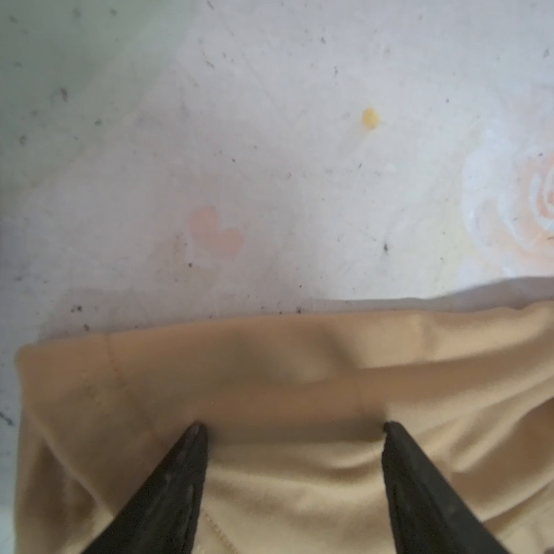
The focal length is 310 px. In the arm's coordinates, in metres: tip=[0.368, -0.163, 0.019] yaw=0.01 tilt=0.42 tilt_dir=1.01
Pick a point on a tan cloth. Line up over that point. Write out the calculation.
Tan cloth: pixel (393, 359)
Going straight down, the gripper lands at: (290, 433)
Error right in the picture ~ 0.037 m
Error up in the picture ~ 0.019 m
Picture right, in the arm's axes = (cos(yaw), sin(yaw)) = (cos(0.01), sin(0.01)) = (1.000, 0.010)
Picture up, in the arm's axes = (-sin(yaw), cos(yaw)) = (-0.010, 1.000)
Move = error right * picture right + error up * picture up = 0.037 * (1.000, 0.010) + 0.019 * (-0.010, 1.000) = (0.037, 0.019) m
Goal = tip + move = (0.368, -0.163) + (0.037, 0.019) = (0.405, -0.144) m
Length of the move = sqrt(0.037**2 + 0.019**2) = 0.042 m
Lined up before moving (within 0.02 m)? 0.042 >= 0.02, so no
